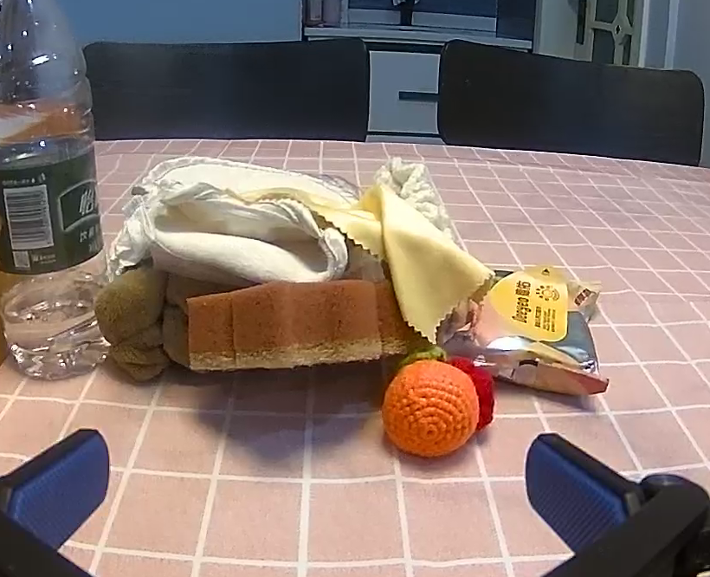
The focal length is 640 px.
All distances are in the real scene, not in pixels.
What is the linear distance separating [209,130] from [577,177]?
47.2 centimetres

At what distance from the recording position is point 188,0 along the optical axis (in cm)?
186.9

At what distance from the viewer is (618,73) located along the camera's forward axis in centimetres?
86.1

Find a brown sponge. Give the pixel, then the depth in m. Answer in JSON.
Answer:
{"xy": [296, 323], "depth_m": 0.248}

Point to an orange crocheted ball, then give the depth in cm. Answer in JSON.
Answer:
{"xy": [430, 410], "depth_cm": 26.5}

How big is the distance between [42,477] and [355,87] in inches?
31.69

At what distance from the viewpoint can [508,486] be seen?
0.872ft

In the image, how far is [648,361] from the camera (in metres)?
0.36

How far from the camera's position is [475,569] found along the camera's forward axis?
0.23 m

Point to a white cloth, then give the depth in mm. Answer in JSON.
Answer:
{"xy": [244, 236], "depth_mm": 303}

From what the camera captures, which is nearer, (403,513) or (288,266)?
(403,513)

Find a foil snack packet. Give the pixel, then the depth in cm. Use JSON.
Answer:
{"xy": [538, 340], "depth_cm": 33.2}

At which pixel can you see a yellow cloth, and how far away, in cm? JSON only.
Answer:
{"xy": [417, 262], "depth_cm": 29.3}

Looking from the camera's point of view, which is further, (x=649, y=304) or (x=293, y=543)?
(x=649, y=304)

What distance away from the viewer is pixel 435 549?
0.769 feet

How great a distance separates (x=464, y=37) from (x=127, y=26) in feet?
3.71

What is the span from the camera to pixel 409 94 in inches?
82.31

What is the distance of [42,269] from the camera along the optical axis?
289mm

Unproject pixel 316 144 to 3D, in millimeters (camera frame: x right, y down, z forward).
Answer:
(-46, -175, 778)

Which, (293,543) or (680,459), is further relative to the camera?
(680,459)

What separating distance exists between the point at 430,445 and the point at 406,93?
195.5 centimetres

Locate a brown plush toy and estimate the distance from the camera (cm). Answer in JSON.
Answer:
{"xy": [136, 323], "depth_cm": 30.7}

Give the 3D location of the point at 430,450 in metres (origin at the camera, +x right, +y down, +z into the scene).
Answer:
(0.033, 0.069, 0.272)
